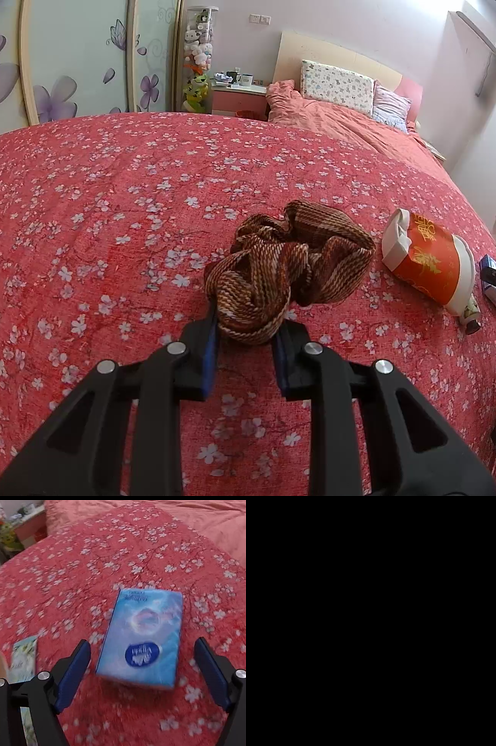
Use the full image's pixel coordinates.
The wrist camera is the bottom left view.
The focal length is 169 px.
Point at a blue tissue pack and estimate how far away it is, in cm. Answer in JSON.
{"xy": [144, 635], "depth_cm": 10.8}
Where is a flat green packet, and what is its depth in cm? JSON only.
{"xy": [24, 657], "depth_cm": 11.8}
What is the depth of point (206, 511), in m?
0.768
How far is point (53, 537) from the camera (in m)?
0.260
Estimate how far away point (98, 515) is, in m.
0.282
